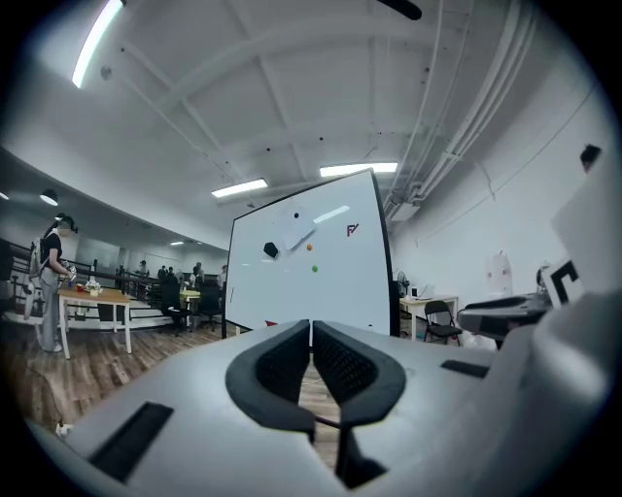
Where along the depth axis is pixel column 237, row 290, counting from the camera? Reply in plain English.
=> It's about 1043 mm away.
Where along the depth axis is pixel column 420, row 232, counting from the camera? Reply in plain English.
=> It's about 3526 mm away.
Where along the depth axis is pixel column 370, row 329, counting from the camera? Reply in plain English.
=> It's about 536 mm away.
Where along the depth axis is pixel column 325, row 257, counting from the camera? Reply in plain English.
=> It's about 722 mm away.
